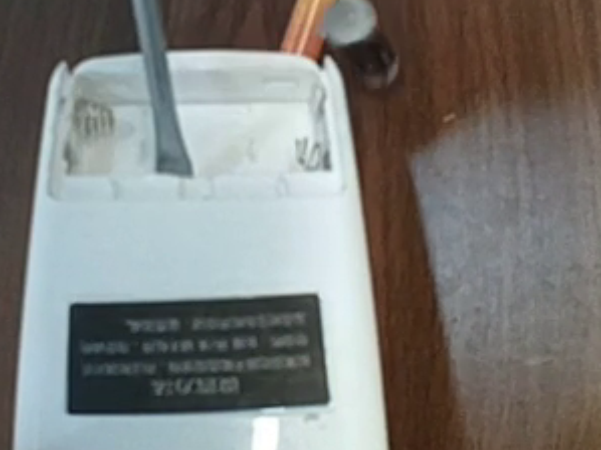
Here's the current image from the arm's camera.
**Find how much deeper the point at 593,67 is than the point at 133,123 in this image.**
3 centimeters

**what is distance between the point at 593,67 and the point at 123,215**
11 centimeters

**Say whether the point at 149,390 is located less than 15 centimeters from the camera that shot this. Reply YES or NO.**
YES

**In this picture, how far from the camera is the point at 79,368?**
9 centimeters

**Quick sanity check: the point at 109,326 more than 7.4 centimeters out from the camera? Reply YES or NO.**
YES

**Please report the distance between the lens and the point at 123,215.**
10 centimeters

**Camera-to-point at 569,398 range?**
14 centimeters

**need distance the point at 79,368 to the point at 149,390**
1 centimeter

